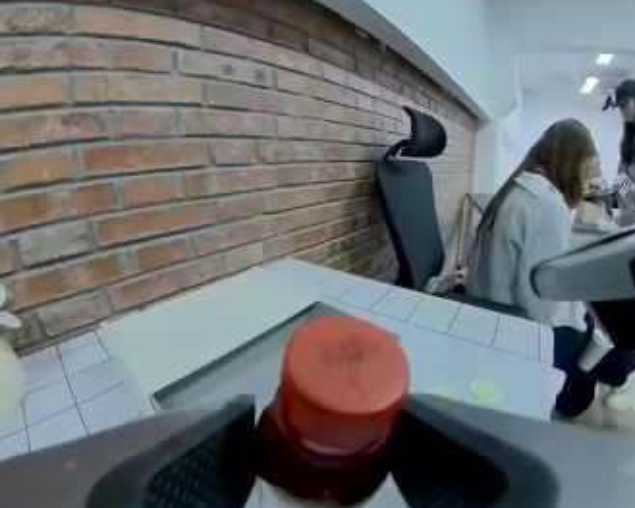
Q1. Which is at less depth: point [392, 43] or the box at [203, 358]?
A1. box at [203, 358]

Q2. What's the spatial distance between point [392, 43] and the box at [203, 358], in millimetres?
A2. 1111

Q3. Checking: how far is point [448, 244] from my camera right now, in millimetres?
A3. 2095

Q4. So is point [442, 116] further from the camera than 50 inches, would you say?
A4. Yes.

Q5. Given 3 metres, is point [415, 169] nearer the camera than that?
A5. Yes.

